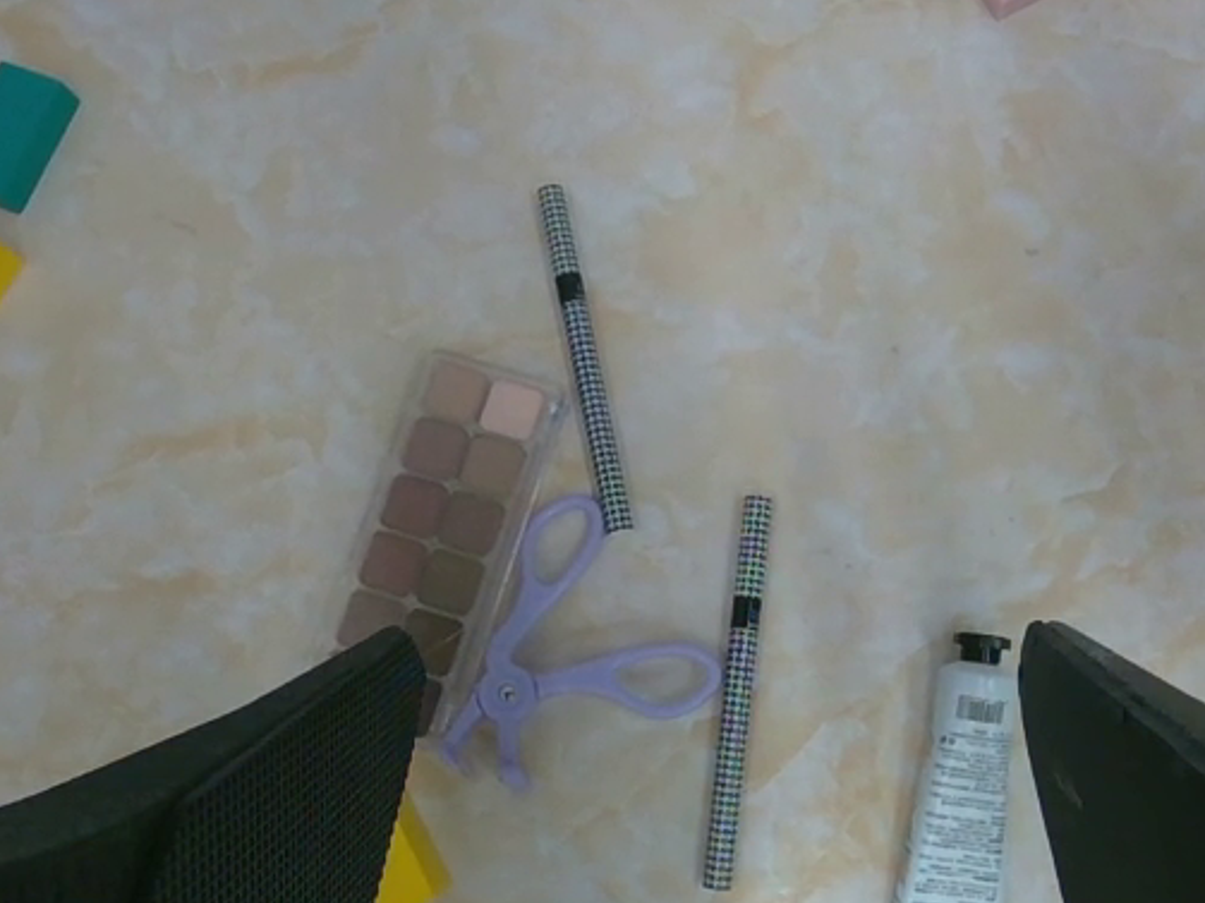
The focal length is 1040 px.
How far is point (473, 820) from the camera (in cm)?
33.8
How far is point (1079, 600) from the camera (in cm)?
35.4
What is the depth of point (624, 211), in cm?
37.9
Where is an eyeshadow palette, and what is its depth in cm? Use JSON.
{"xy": [480, 420], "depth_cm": 36.0}
